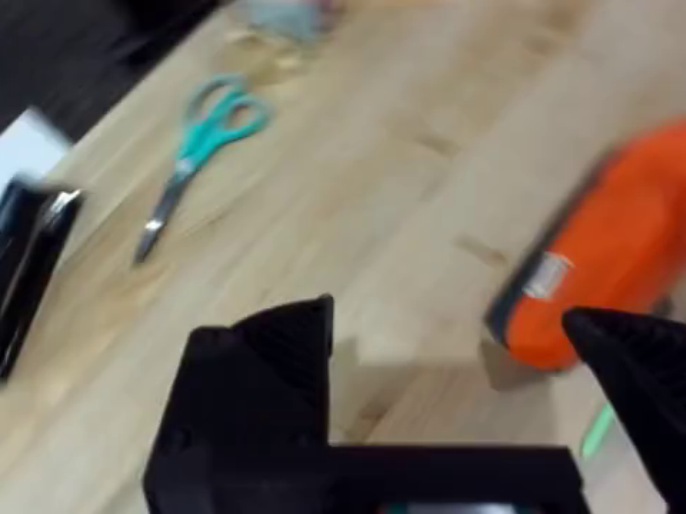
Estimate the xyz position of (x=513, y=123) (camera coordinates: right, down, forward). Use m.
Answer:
(0.158, -0.124, 0.486)

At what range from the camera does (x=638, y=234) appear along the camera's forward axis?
0.37 metres

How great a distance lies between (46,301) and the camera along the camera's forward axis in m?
0.47

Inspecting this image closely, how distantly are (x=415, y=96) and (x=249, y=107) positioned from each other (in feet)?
0.53

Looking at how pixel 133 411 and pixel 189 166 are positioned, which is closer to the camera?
pixel 133 411

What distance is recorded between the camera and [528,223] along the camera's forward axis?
18.01 inches

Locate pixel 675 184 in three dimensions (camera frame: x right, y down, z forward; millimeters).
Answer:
(244, -53, 387)

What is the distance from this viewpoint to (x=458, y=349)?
432mm

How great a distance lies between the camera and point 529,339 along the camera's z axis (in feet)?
1.27

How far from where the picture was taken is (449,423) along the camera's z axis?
41.6cm

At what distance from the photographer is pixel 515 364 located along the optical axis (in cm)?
42.5

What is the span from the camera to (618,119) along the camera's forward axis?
48.1 cm

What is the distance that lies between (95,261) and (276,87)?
24.0 centimetres

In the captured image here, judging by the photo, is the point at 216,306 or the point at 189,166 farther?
the point at 189,166

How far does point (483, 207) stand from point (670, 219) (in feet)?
0.47

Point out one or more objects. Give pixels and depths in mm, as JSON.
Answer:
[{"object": "bag", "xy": [632, 234], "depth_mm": 377}]

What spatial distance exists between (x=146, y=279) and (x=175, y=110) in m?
0.17

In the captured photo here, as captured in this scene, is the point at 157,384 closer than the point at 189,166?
Yes
